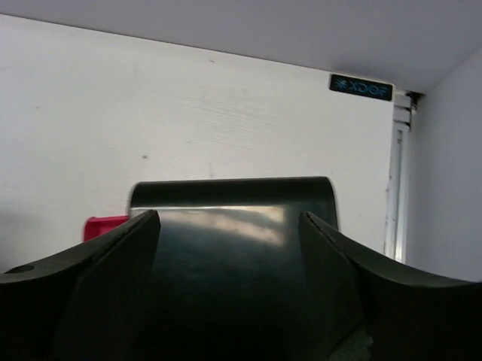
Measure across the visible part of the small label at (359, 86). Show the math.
Physical size ≈ 10.9 cm
Endpoints: (329, 81), (392, 93)
Size in the image = √((392 − 329)² + (93 − 81)²) = 64 px
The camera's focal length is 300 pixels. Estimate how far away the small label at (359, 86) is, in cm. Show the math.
Depth = focal length × physical size / size in the image = 300 × 10.9 / 64 = 51.1 cm
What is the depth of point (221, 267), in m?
0.253
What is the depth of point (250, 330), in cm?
24.3
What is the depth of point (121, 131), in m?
0.483
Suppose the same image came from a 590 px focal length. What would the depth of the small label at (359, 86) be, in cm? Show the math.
Depth = focal length × physical size / size in the image = 590 × 10.9 / 64 = 100.5 cm
